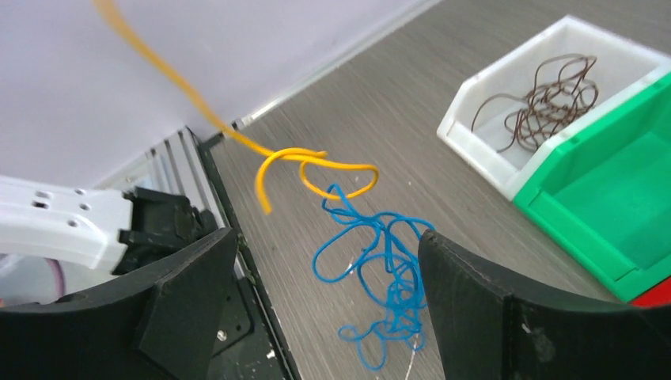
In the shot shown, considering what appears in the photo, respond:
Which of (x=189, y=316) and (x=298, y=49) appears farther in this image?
(x=298, y=49)

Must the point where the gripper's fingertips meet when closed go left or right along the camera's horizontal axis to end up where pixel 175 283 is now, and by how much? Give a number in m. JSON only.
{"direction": "left", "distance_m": 0.039}

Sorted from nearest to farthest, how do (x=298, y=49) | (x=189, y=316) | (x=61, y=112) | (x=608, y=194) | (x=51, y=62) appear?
(x=189, y=316) → (x=608, y=194) → (x=51, y=62) → (x=61, y=112) → (x=298, y=49)

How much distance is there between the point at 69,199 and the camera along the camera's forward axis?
0.289 meters

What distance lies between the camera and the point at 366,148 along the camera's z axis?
0.471m

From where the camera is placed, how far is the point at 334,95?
54.6 cm

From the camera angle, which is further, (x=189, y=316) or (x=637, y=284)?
(x=637, y=284)

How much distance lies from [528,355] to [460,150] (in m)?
0.344

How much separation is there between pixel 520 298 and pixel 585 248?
0.927ft

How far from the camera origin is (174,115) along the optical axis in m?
0.606

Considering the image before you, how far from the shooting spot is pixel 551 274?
0.321 m

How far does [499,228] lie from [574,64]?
208 mm

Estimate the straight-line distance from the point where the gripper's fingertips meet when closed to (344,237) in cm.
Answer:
26.6

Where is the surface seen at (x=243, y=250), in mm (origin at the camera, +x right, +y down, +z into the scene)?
(-117, 75, 454)

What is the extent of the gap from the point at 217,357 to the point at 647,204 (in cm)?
46.7

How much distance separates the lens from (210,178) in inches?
22.00

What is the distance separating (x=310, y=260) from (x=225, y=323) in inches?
4.77

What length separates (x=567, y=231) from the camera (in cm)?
30.0

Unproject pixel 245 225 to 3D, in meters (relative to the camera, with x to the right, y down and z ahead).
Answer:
(-0.118, 0.042, 0.471)

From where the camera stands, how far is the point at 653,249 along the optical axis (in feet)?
0.994

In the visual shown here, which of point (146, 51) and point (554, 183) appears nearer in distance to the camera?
point (554, 183)

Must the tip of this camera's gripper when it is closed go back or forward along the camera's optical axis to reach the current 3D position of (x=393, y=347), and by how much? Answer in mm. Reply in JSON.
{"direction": "forward", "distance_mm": 184}

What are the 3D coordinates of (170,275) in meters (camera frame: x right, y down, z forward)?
(-0.043, 0.022, 0.090)

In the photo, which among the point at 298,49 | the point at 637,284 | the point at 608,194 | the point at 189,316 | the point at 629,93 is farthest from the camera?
the point at 298,49

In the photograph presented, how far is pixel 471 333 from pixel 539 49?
15.58 inches

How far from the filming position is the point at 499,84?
38.6 centimetres

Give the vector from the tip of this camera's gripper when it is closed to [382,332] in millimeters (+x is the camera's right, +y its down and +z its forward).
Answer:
(55, 121, 195)
